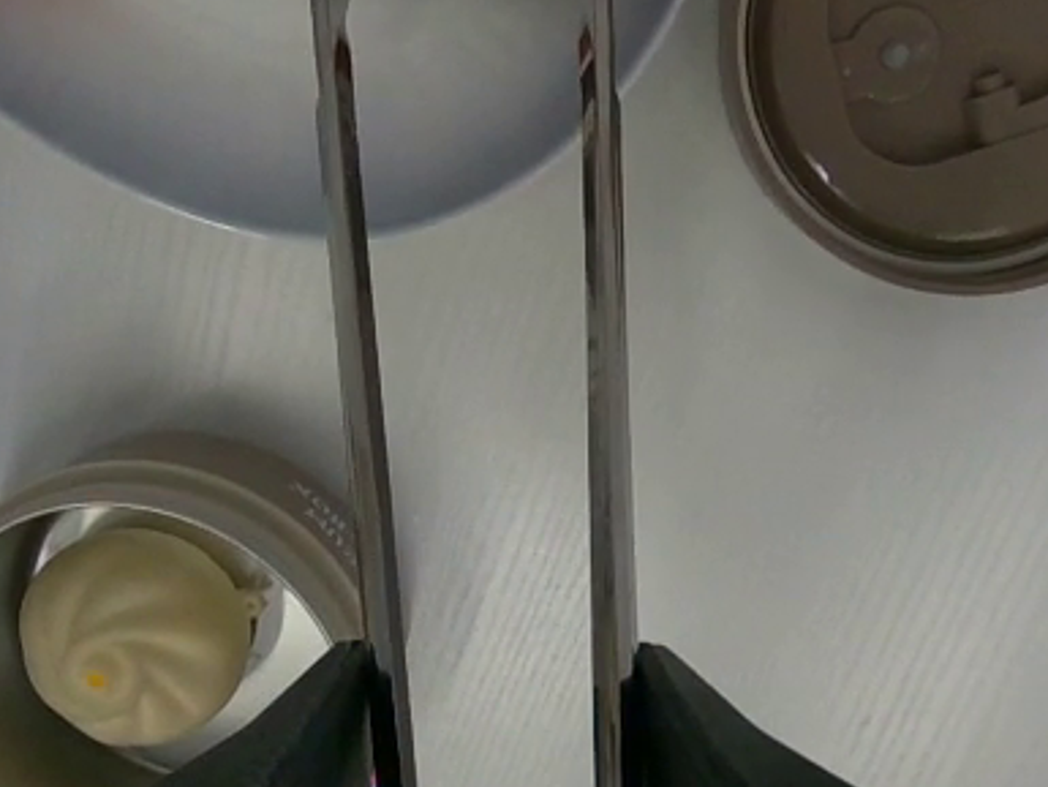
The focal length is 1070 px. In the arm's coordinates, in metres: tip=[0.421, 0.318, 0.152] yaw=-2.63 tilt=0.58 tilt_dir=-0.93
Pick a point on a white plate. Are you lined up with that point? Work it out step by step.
White plate: pixel (148, 42)
Going straight down, the gripper lands at: (547, 443)
Error right in the picture: about -0.091 m
Error up in the picture: about 0.097 m
Picture right, in the arm's axes = (cos(yaw), sin(yaw)) = (cos(-2.63), sin(-2.63)) = (-0.872, -0.490)
Picture up, in the arm's axes = (-sin(yaw), cos(yaw)) = (0.490, -0.872)
Move = error right * picture right + error up * picture up = -0.091 * (-0.872, -0.490) + 0.097 * (0.490, -0.872) = (0.127, -0.040) m
Goal = tip + move = (0.421, 0.318) + (0.127, -0.040) = (0.548, 0.278) m
Length of the move = sqrt(0.127^2 + (-0.040)^2) = 0.133 m
Lined up (within 0.02 m)? 0.133 >= 0.02, so no
